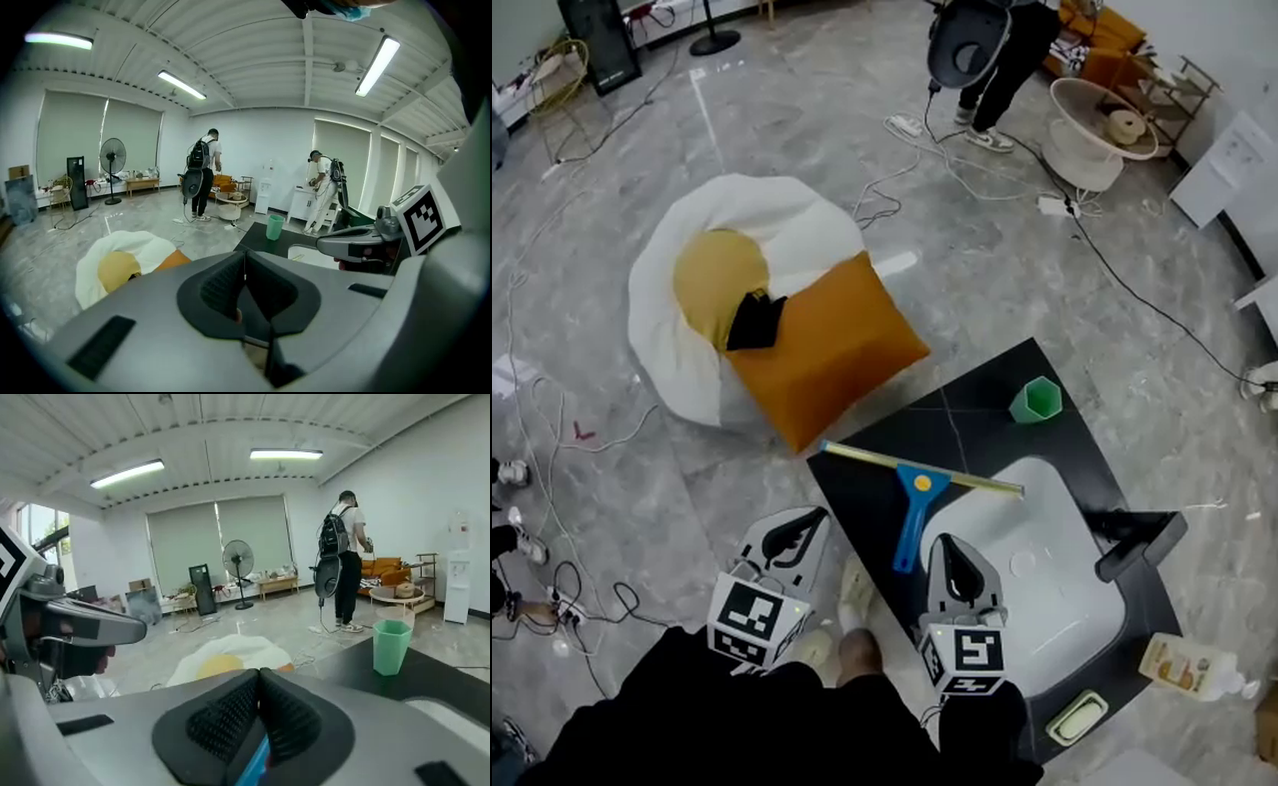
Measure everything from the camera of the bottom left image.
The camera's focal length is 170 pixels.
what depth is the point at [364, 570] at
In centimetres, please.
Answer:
About 288.8cm
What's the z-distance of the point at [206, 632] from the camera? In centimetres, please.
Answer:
About 280.4cm
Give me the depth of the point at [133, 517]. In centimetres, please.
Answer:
About 381.3cm
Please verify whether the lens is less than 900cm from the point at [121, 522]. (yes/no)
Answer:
Yes
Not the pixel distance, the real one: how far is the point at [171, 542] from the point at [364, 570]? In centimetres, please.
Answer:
About 462.7cm
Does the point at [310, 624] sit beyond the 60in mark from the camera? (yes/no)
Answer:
Yes
